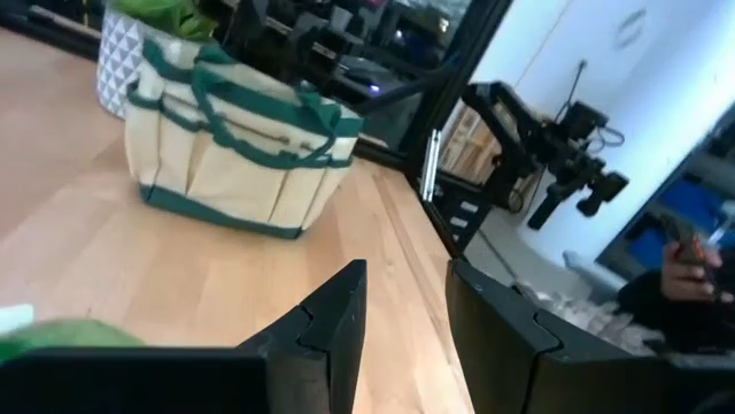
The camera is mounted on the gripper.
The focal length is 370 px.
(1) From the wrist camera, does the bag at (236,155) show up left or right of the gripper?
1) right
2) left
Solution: 2)
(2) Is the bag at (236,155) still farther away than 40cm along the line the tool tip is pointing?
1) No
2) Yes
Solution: 1)
